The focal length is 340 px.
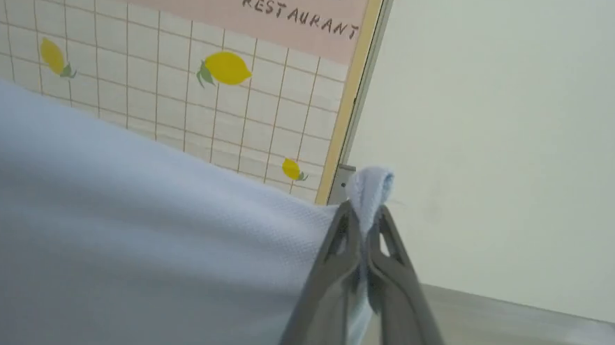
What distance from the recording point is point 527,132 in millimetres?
690

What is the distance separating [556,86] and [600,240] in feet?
1.469

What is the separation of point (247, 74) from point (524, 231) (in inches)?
29.23

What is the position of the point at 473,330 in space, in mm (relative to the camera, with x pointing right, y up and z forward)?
(461, -439, 892)

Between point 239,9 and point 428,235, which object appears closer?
point 239,9

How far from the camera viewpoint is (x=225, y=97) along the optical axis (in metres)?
0.583

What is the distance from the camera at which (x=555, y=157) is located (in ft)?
2.314

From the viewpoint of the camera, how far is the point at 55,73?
1.980ft

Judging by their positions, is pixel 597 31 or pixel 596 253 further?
pixel 596 253

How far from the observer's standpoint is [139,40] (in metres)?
0.562

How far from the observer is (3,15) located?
571 mm

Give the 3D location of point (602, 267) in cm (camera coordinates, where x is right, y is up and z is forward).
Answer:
(78.8, -25.7, 81.2)

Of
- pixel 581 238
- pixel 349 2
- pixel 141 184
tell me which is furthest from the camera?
pixel 581 238

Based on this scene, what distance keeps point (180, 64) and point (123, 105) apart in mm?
128

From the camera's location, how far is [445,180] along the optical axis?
2.498ft

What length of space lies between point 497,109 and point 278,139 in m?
0.459

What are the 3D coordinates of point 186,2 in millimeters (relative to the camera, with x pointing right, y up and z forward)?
(-175, 250, 530)

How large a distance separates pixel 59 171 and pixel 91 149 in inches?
0.58

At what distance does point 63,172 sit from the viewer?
144 millimetres

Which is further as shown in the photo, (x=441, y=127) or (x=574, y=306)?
(x=574, y=306)

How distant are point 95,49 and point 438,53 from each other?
591 millimetres

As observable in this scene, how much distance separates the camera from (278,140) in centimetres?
60.4

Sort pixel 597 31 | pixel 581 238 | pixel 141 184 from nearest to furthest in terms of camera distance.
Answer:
pixel 141 184 → pixel 597 31 → pixel 581 238
